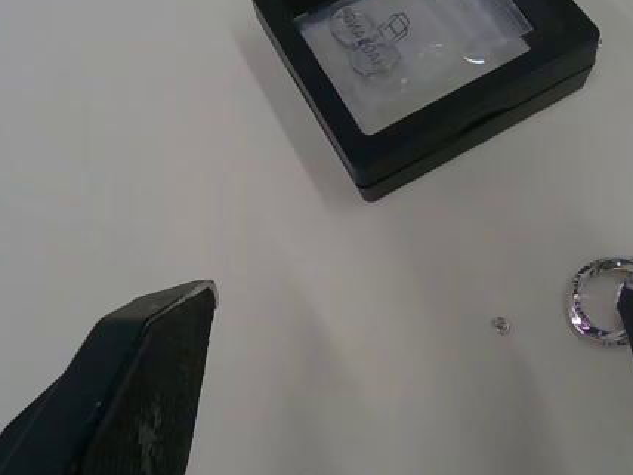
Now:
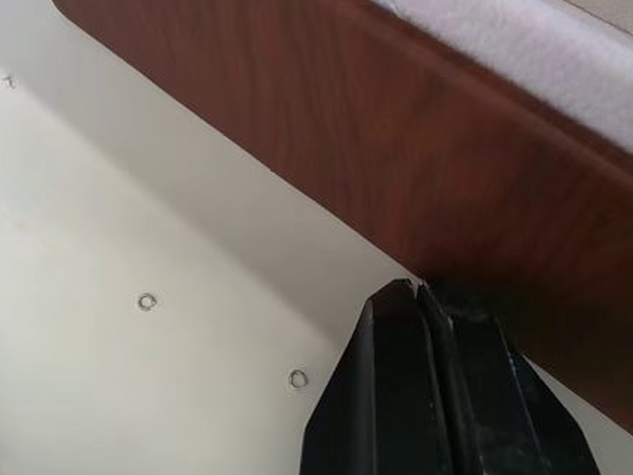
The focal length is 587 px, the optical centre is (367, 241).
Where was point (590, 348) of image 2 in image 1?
on the gripper
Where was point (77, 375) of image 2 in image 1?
out of view
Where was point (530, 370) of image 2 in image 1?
on the gripper
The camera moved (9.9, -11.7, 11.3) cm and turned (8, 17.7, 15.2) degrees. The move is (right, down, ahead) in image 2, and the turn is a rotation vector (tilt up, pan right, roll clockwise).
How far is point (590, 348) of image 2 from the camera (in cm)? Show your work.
Same point in image 1: it moves with the camera, so can't triangulate
Depth ≈ 8.1 cm
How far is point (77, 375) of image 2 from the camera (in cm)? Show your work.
Same point in image 1: out of view, so can't triangulate
Depth ≈ 9.3 cm
